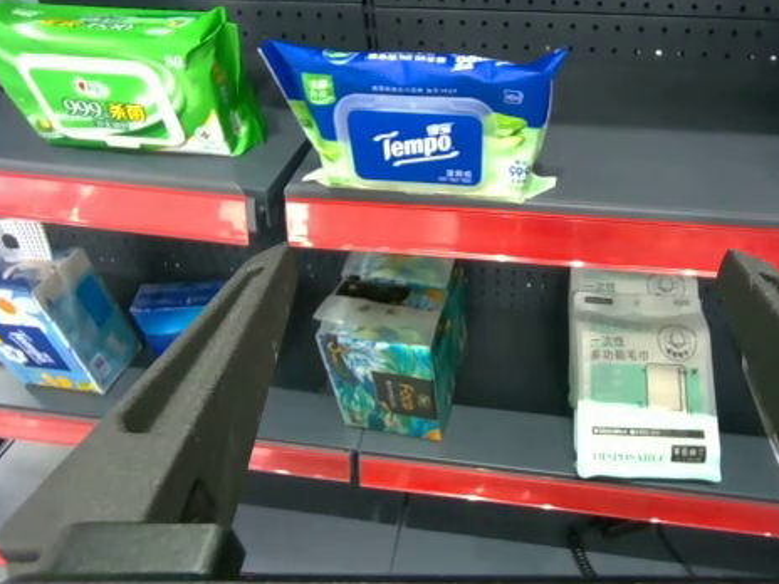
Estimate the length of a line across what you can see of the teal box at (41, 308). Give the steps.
Physical size: about 20.2 cm
Edges: (1, 259), (107, 388)
Apparent size = sqrt((107 - 1)^2 + (388 - 259)^2) = 167 px
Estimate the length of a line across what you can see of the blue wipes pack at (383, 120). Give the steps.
Physical size: about 17.9 cm
Edges: (295, 117), (545, 126)
Apparent size = sqrt((545 - 295)^2 + (126 - 117)^2) = 250 px
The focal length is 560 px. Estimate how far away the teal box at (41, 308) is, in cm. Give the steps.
Depth = focal length * physical size / apparent size = 560 * 20.2 / 167 = 67.7 cm
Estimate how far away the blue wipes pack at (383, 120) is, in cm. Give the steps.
Depth = focal length * physical size / apparent size = 560 * 17.9 / 250 = 40.1 cm
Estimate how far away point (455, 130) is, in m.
0.381
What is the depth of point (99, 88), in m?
0.423
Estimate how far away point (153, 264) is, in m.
0.832
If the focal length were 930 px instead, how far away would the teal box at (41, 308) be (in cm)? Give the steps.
Depth = focal length * physical size / apparent size = 930 * 20.2 / 167 = 112.5 cm
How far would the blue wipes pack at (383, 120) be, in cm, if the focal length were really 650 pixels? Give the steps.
Depth = focal length * physical size / apparent size = 650 * 17.9 / 250 = 46.5 cm
